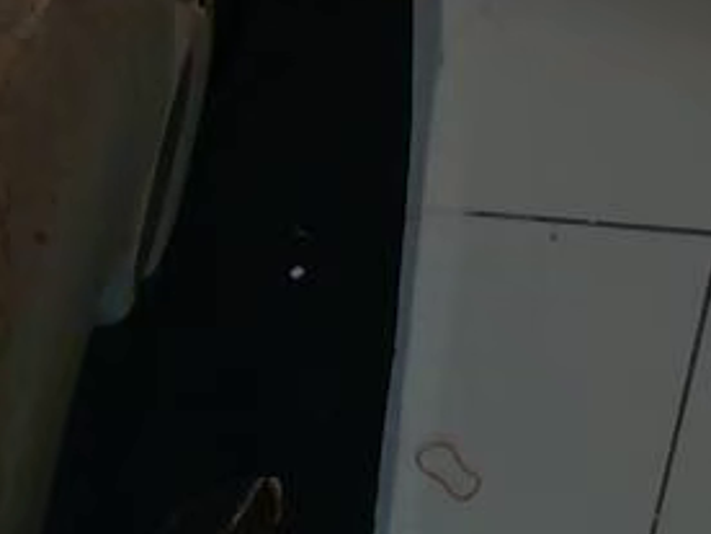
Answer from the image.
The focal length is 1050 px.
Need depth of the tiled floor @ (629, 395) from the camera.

67.6cm.

